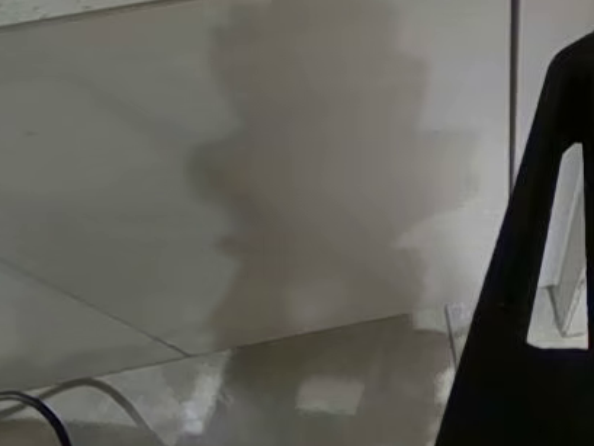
Find the depth of the point at <394, 404>. (in metres) Answer: roughly 0.949 m
Work out how far the point at <387, 173> is from the point at <355, 413>. (in metres) Answer: roughly 0.459 m
Along the viewing direction, how far away is the point at <363, 108> in metres? Answer: roughly 0.461 m
Which sits in front relative to the camera, the point at <387, 173> or the point at <202, 21>? Answer: the point at <202, 21>
